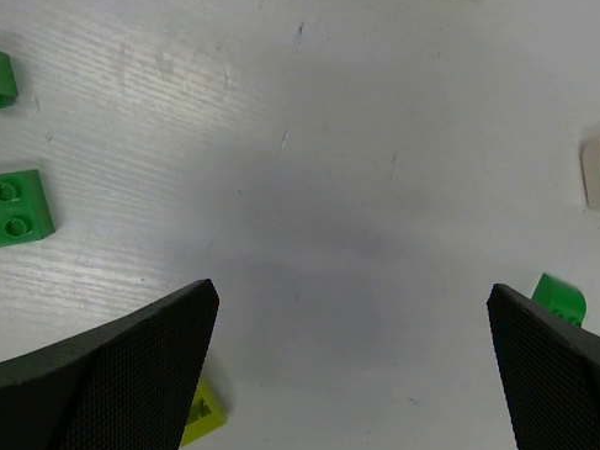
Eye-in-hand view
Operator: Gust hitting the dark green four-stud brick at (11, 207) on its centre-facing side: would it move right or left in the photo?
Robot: left
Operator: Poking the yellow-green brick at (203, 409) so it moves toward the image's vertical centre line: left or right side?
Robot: left
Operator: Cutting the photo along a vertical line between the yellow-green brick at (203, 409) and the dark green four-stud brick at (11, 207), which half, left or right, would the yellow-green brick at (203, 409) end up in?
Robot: right
